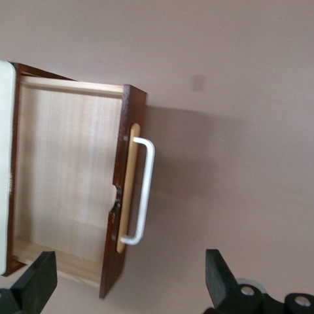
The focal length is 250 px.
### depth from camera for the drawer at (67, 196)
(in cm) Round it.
44 cm.

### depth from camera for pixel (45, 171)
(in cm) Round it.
45 cm.

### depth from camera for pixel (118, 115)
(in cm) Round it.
39 cm.

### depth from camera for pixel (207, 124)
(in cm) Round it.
49 cm.

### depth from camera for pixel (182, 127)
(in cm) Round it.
50 cm.

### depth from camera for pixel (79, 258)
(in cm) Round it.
45 cm.

